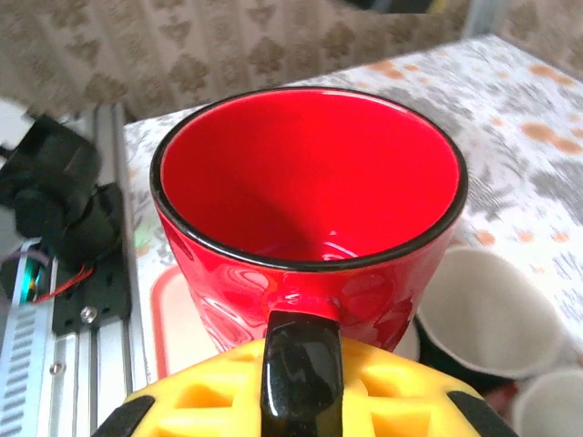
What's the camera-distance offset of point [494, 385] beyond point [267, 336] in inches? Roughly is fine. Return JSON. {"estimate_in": 5}
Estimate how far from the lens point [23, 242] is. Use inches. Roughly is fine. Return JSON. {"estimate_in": 17}
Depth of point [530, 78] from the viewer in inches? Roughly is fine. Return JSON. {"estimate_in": 23}
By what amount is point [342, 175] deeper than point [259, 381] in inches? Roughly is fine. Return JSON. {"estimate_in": 3}
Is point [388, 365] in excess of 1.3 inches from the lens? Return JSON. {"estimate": true}
